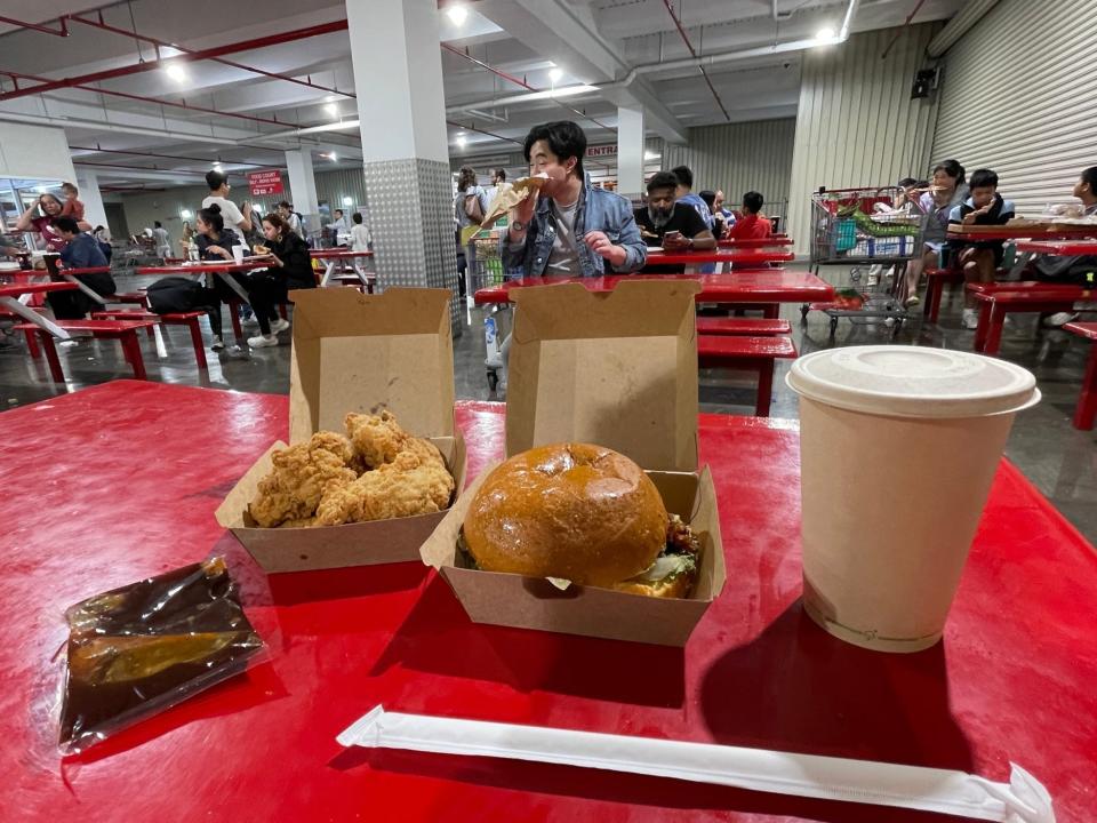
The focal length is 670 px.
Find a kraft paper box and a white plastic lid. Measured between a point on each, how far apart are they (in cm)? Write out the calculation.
Kraft paper box: pixel (610, 407), depth ~ 38.2 cm
White plastic lid: pixel (913, 382), depth ~ 23.9 cm
Offset across the image ~ 9.4 cm
Depth offset = 38.2 - 23.9 = 14.3 cm
Distance = sqrt(offset across the image**2 + depth offset**2) = sqrt(9.4**2 + 14.3**2) = 17.1 cm
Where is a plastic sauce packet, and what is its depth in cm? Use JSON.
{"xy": [151, 648], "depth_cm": 27.1}
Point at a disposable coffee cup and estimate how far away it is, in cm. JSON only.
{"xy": [897, 482], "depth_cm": 24.7}
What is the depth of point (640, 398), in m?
0.376
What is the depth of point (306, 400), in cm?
43.2
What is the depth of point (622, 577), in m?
0.271
